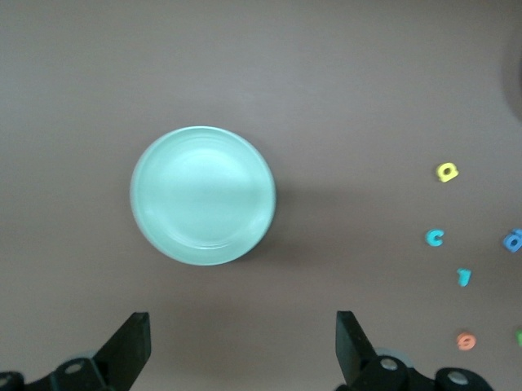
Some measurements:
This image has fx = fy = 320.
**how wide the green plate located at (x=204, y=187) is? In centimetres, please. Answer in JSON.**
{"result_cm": 20.2}

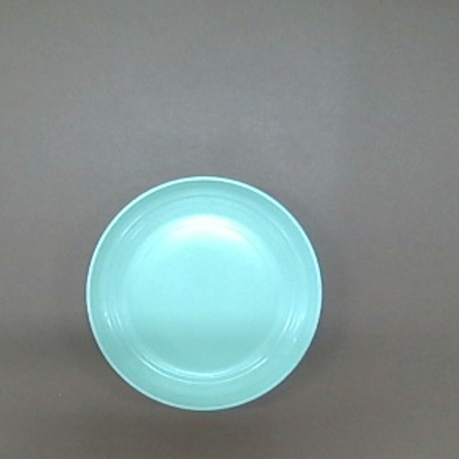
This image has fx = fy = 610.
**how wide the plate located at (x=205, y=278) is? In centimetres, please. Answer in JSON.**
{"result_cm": 19.8}

